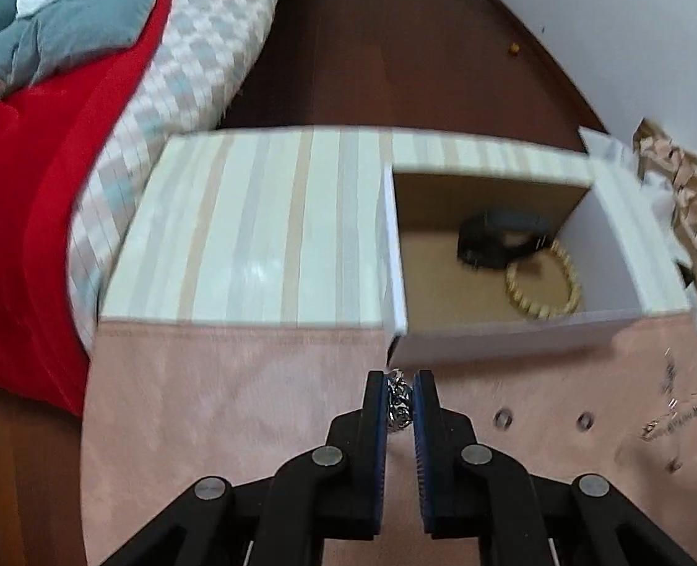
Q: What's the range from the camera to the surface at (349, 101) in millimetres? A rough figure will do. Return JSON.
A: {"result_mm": 1112}
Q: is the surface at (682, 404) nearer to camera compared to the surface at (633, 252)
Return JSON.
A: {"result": true}
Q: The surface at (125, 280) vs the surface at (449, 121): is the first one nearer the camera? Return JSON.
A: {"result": true}
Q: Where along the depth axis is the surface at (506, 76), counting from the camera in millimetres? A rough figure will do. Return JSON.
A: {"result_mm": 1274}
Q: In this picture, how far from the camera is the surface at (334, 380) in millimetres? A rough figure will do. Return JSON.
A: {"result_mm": 257}
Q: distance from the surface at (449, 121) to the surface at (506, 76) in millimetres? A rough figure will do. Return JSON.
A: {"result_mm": 488}
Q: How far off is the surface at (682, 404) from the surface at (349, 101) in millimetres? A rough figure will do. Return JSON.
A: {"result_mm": 1159}
